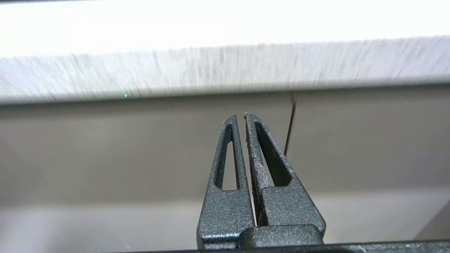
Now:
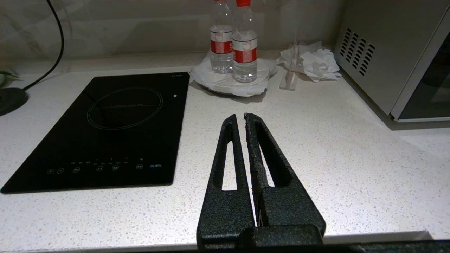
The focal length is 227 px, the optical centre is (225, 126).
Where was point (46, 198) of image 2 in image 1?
out of view
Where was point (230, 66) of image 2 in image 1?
out of view
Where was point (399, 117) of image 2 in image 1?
out of view
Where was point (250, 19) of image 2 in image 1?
out of view
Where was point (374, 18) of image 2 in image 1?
out of view
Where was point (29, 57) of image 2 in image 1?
out of view
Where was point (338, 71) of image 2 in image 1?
out of view
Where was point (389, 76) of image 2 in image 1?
out of view
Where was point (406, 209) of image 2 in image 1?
out of view
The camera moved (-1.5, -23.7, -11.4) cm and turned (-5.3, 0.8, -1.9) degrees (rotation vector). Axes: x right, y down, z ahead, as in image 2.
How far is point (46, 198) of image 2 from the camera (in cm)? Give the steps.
Same point in image 1: out of view, so can't triangulate
Depth by eye ≈ 38.5 cm
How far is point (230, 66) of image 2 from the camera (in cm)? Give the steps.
Same point in image 1: out of view, so can't triangulate
Depth by eye ≈ 63.6 cm
